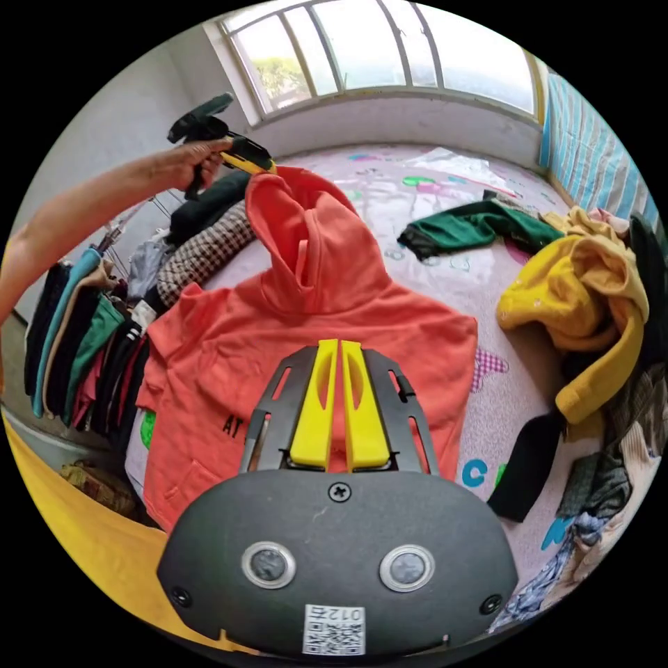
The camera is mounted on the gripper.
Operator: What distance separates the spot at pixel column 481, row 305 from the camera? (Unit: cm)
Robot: 28.6
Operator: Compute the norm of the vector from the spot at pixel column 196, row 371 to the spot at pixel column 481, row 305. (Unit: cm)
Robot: 54.6
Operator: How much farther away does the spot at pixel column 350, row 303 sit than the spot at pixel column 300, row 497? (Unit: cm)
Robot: 27.8
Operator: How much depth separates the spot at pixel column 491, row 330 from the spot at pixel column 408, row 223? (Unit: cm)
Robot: 16.1
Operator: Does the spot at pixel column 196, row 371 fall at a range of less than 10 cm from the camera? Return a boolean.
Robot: false
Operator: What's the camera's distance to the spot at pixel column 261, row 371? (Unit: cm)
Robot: 28.2
